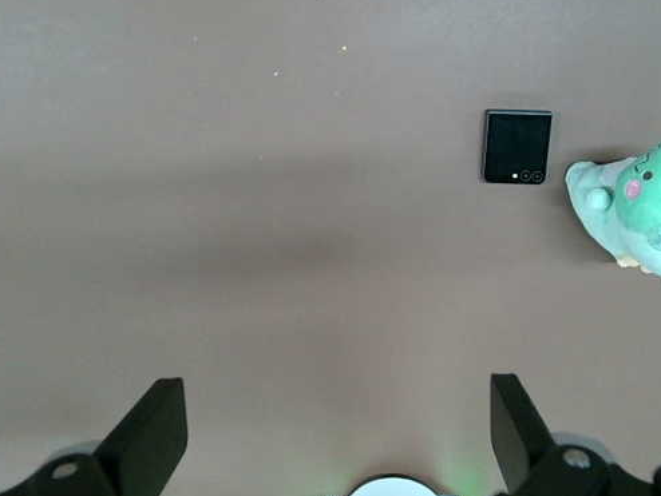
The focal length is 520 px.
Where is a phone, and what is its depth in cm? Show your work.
Position in the image: (517, 134)
Edge pixels: (514, 182), (519, 110)
Apparent size = √((519 - 514)² + (182 - 110)²) = 72 px
True size ≈ 8.2 cm
Depth = focal length · true size / apparent size = 520 · 8.2 / 72 = 59.2 cm
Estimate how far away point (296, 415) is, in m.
0.683
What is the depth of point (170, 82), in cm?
59.0
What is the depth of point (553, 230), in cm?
60.9
